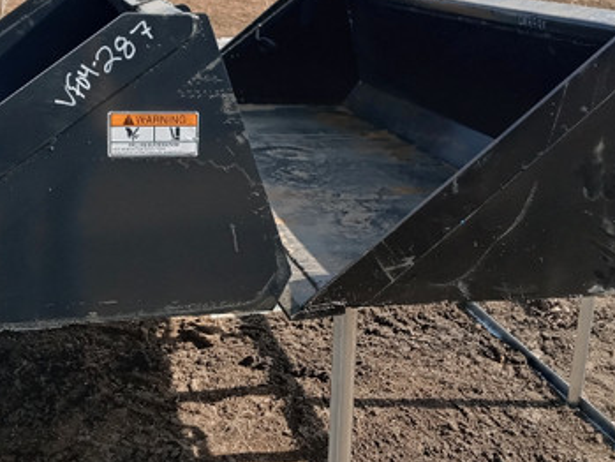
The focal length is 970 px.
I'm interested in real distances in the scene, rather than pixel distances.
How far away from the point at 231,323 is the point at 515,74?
5.93 feet

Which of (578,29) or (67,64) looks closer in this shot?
(67,64)

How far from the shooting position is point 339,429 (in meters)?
2.61

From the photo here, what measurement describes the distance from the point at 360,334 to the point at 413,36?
54.5 inches

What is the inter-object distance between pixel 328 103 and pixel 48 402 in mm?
1816

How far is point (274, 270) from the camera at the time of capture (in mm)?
2199

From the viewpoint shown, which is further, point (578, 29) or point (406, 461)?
point (406, 461)

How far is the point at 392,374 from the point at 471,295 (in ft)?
5.90

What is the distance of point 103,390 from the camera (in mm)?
3732

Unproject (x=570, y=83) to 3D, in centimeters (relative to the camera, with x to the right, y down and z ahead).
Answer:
(58, -33, 217)

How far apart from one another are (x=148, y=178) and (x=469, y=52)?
1.79m

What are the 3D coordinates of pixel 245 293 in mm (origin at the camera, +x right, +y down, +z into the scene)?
(-140, 142, 2194)

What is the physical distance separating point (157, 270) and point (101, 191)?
0.22 m

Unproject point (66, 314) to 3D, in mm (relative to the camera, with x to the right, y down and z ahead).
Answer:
(-529, 184, 2099)

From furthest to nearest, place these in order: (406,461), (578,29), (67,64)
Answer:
(406,461) > (578,29) > (67,64)

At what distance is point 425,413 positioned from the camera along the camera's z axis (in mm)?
3731

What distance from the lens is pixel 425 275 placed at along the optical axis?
7.34 feet

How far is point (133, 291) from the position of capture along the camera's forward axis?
6.99 ft

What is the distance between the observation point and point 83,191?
205 centimetres

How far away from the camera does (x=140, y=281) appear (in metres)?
2.13

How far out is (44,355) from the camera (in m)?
4.00

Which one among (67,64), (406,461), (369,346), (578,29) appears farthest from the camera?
(369,346)

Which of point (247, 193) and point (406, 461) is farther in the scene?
point (406, 461)
